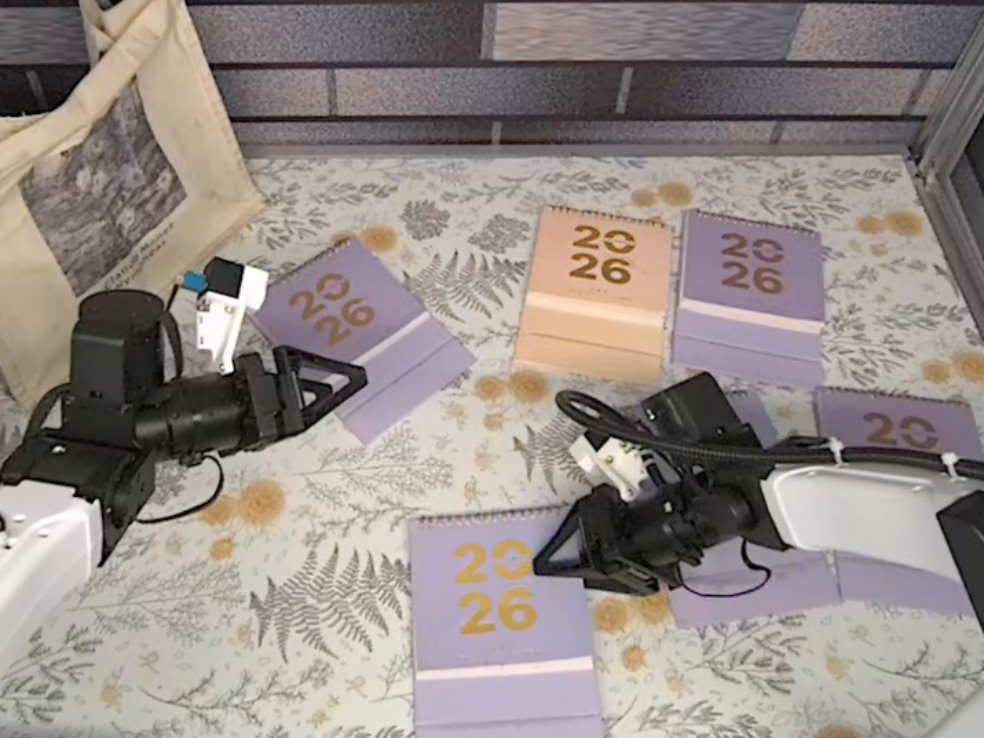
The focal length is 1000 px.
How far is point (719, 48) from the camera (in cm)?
116.8
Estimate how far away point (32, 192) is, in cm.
90.5
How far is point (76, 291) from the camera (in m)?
0.99
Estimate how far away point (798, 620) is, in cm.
87.9
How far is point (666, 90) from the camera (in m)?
1.22
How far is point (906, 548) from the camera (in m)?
0.58
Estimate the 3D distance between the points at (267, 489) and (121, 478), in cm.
34.5
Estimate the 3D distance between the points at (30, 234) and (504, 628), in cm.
55.4
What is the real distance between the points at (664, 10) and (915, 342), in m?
0.45
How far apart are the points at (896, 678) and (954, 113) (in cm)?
68.3
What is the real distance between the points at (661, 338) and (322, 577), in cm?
43.2
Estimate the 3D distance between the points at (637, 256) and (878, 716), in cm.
49.3
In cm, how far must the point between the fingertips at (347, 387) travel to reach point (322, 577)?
21.2
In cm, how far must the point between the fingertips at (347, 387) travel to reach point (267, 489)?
21.5
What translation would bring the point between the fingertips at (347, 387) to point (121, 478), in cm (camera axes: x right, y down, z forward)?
-13.2, 3.2, -17.4
